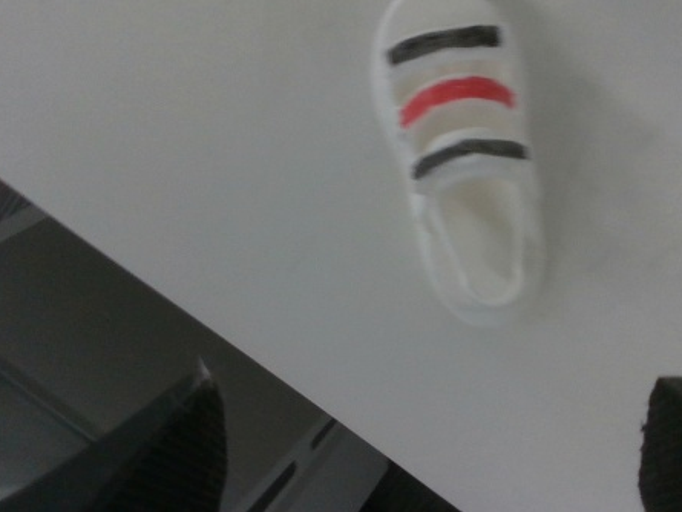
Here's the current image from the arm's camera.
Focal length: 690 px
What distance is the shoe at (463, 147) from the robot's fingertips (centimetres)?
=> Around 13 centimetres
